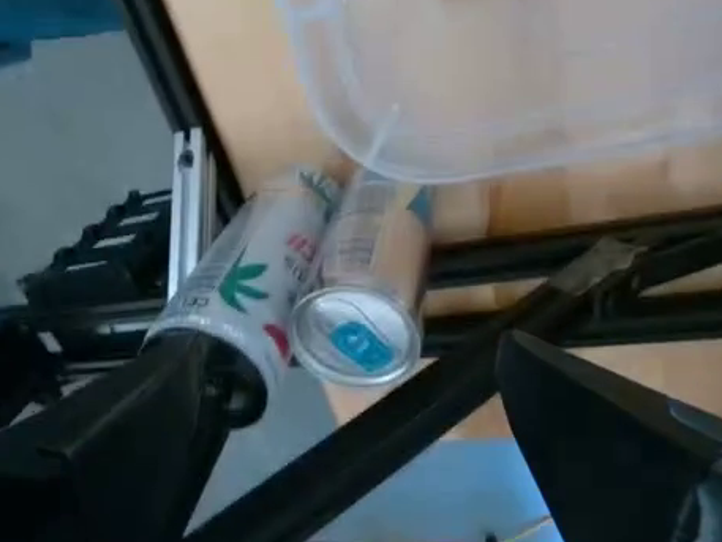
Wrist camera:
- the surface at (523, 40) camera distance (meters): 0.253
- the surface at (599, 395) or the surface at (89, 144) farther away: surface at (89, 144)
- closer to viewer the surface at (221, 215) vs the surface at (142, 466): surface at (142, 466)
